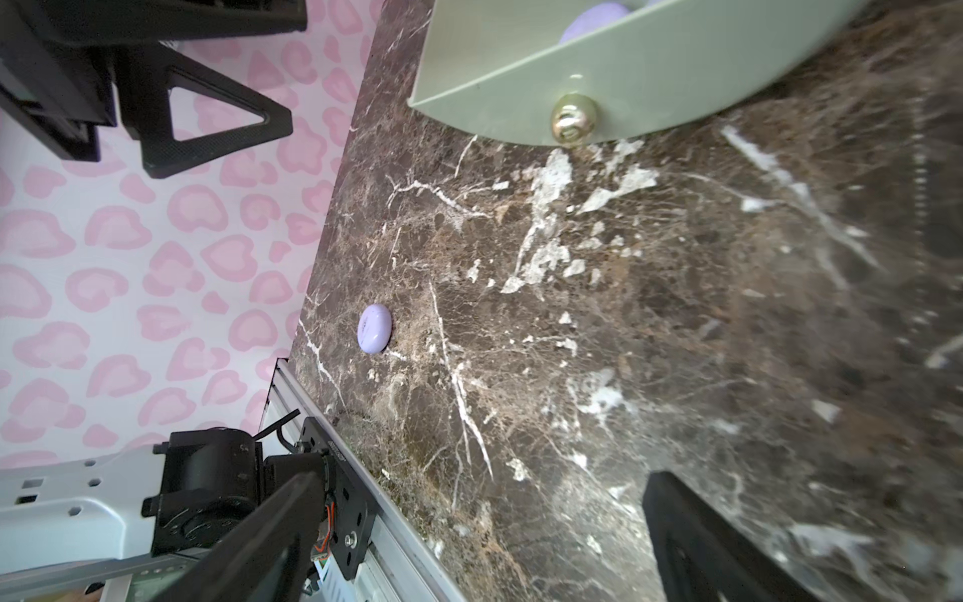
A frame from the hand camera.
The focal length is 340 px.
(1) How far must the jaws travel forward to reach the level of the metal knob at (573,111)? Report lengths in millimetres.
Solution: 121 mm more.
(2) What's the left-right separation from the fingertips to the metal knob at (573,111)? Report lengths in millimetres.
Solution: Should be 45 mm to the right.
